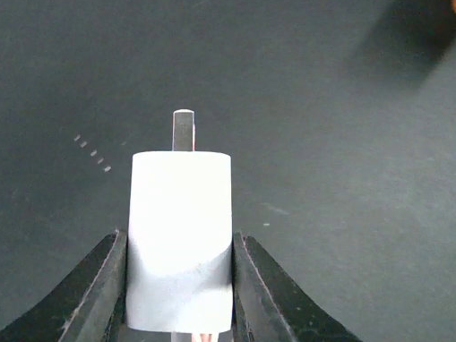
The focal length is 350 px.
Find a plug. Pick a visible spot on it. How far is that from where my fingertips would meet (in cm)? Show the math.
Where the fingertips would meet: at (179, 254), depth ≈ 9.6 cm
Plug: at (178, 201), depth ≈ 8.7 cm
Forward = object depth − fingertip depth = 8.7 − 9.6 = -0.9 cm
Right of the fingertips ≈ 0.0 cm
Down from the fingertips ≈ -1.6 cm
Distance = √(forward² + right² + down²) = √((-0.9)² + 0.0² + (-1.6)²) = 1.8 cm
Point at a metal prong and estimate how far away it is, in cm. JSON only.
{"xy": [184, 129], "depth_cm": 9.9}
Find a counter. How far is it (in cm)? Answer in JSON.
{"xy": [23, 23], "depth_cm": 22.5}
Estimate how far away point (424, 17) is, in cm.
22.3
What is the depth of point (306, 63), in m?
0.221
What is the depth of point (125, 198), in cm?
21.3
